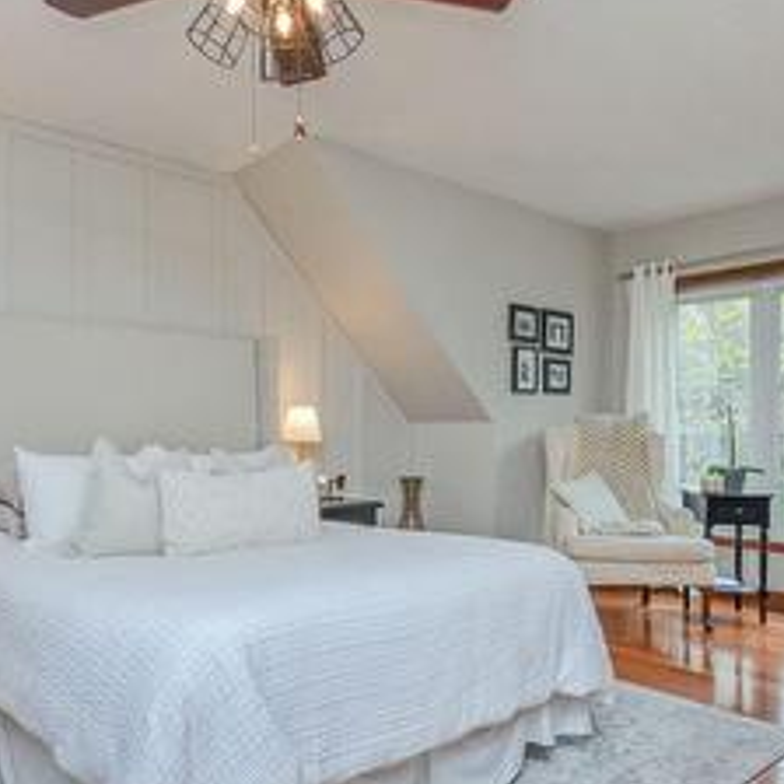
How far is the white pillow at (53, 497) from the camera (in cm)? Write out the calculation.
Opposite edges: (53, 453), (53, 546)
True size ≈ 35.0 cm
Size in the image = 546 - 453 = 93 px
Focal length ≈ 800 px
Depth = focal length · true size / size in the image = 800 · 35.0 / 93 = 301.1 cm
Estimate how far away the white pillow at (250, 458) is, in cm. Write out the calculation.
Opposite edges: (207, 462), (292, 454)
True size ≈ 37.9 cm
Size in the image = √((292 - 207)² + (462 - 454)²) = 85 px
Depth = focal length · true size / size in the image = 800 · 37.9 / 85 = 356.7 cm
